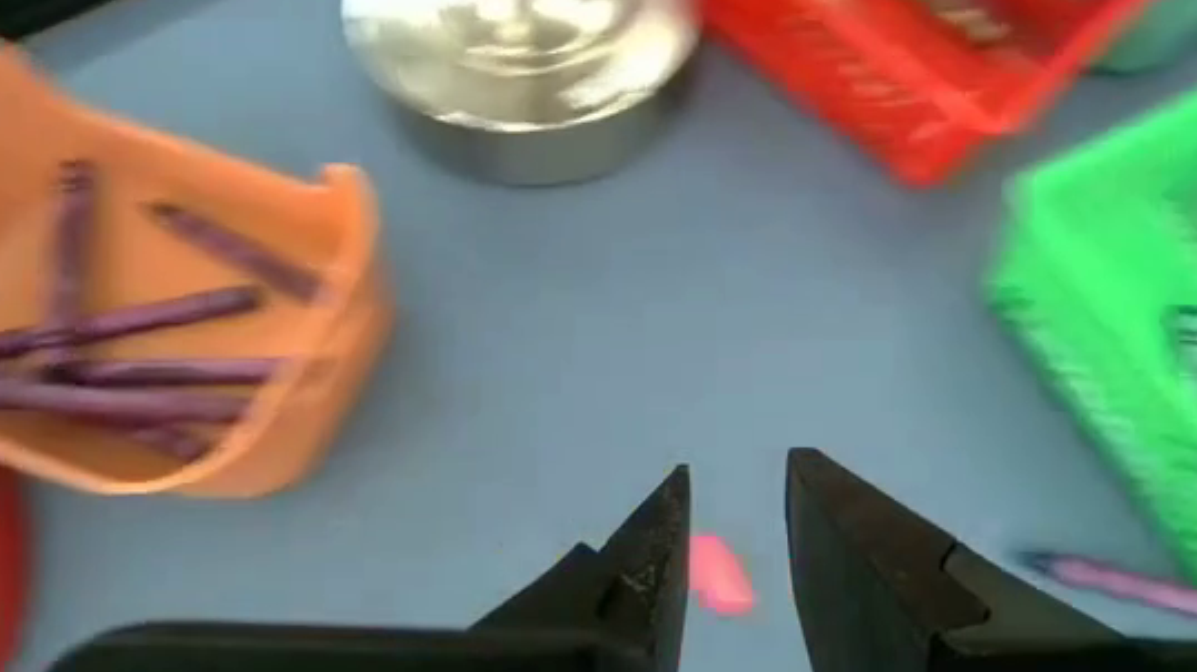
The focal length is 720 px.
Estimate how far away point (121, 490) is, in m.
0.165
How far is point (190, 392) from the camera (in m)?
0.224
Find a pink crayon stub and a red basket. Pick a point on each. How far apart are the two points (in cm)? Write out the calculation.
Pink crayon stub: pixel (721, 584), depth ≈ 21.6 cm
Red basket: pixel (919, 92), depth ≈ 24.1 cm
Offset across the image ≈ 17.2 cm
Depth offset = 24.1 − 21.6 = 2.5 cm
Straight-line distance = √(offset across the image² + depth offset²) = √(17.2² + 2.5²) = 17.4 cm
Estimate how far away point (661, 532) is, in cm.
7.5
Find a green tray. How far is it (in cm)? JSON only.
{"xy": [1171, 285], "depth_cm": 27.1}
